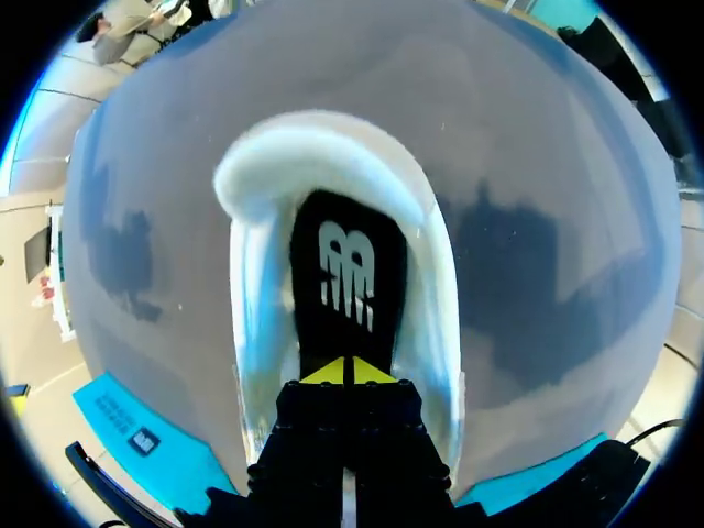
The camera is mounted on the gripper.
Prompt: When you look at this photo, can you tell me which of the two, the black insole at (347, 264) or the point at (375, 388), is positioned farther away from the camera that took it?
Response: The black insole at (347, 264)

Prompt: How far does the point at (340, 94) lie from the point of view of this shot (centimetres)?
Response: Roughly 14 cm

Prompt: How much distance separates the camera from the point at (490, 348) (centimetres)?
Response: Roughly 16 cm

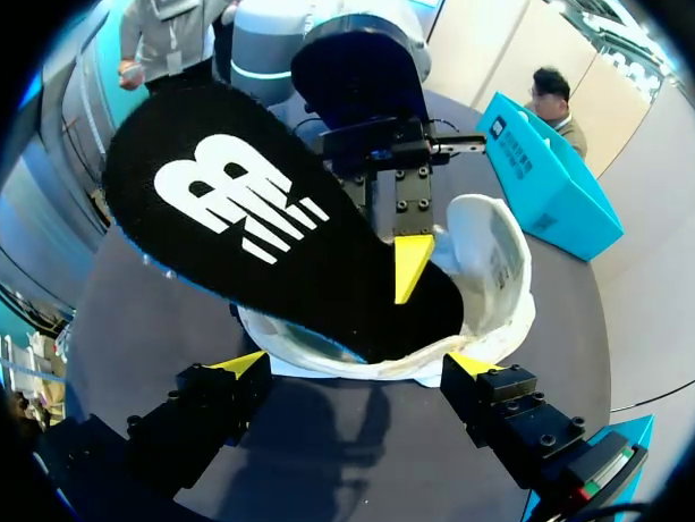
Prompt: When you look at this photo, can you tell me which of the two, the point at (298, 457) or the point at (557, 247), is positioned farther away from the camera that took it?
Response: The point at (557, 247)

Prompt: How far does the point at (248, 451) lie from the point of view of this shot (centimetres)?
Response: Roughly 15 cm

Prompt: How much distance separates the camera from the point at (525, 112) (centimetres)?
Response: Roughly 42 cm

